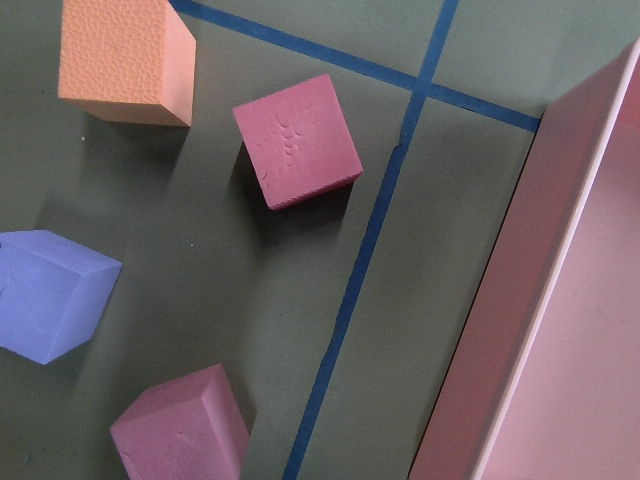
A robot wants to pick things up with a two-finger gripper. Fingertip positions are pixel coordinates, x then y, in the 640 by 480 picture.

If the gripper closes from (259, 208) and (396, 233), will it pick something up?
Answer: No

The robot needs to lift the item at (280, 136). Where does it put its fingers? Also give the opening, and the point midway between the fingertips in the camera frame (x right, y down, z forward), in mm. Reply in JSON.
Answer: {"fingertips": [[241, 171], [359, 126]], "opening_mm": 81, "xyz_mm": [-13, -58, 297]}

